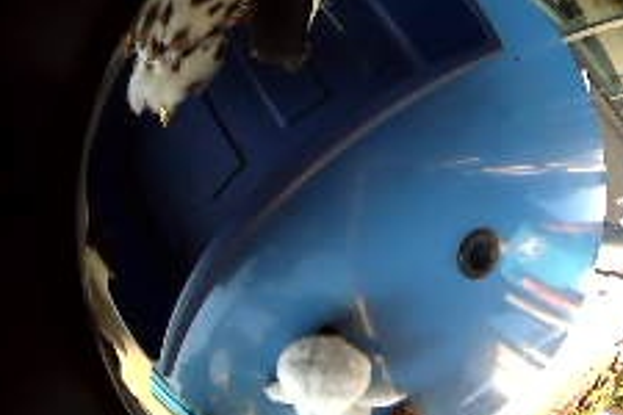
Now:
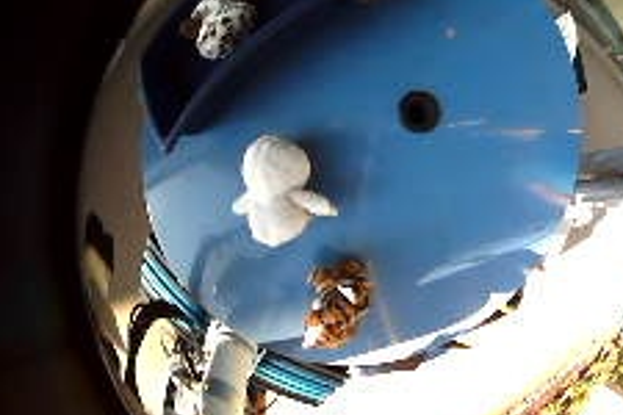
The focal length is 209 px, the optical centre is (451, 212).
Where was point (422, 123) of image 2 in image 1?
[480, 267]
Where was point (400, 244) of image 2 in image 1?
[450, 381]
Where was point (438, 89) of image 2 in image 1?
[497, 225]
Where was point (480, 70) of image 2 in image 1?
[536, 184]
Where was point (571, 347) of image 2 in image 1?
[569, 379]
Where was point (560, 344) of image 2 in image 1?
[558, 379]
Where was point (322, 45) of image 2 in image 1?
[352, 172]
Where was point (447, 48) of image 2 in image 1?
[507, 163]
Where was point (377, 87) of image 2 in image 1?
[434, 233]
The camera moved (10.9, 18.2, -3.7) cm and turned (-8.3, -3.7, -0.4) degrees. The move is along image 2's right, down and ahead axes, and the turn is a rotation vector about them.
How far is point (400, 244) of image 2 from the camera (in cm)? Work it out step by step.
In image 1: (450, 381)
Lens distortion: too large to triangulate
Depth ≈ 36.7 cm
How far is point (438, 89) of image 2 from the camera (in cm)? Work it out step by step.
In image 1: (497, 225)
Lens distortion: too large to triangulate
Depth ≈ 32.8 cm
